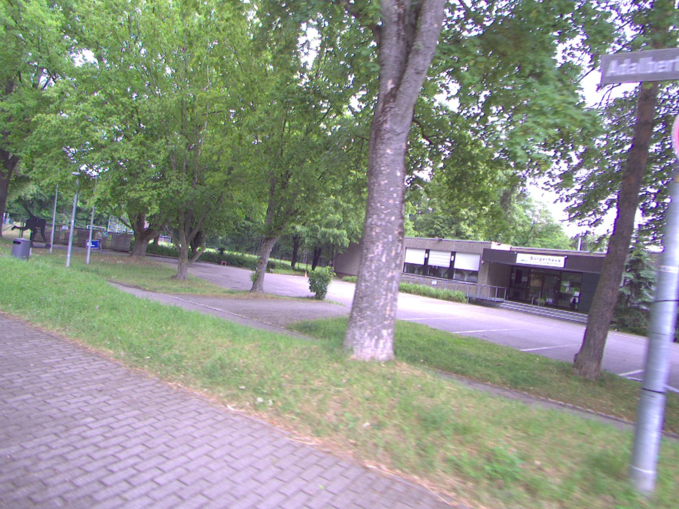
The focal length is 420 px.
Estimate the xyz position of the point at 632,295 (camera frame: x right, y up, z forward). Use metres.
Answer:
(15.04, -2.03, 21.38)

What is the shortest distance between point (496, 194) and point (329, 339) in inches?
225

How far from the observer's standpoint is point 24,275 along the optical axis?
8.12m

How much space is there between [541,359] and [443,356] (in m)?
3.06

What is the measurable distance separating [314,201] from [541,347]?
8987mm

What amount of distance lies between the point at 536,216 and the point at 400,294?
79525 mm

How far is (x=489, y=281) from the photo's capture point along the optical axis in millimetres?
29741

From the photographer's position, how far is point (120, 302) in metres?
7.09

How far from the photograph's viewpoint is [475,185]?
31.0ft

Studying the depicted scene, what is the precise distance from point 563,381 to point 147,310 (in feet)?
29.3

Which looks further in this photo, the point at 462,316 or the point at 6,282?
the point at 462,316

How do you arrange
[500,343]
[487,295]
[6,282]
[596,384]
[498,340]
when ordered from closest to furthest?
[6,282] < [596,384] < [500,343] < [498,340] < [487,295]

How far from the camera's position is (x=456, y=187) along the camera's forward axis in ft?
35.1

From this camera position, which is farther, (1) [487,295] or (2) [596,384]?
(1) [487,295]

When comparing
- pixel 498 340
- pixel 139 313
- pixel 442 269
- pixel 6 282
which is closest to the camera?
pixel 139 313

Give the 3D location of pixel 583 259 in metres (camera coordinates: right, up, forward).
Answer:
(14.12, -0.31, 24.25)

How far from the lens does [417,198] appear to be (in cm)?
1160

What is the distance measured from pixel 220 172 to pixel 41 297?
34.7 feet

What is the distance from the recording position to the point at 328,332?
1175 cm

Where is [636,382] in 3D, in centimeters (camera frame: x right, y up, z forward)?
(709, -295, 993)

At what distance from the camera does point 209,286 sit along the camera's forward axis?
61.8 ft

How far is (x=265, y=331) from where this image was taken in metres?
10.7

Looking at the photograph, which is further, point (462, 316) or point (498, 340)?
point (462, 316)
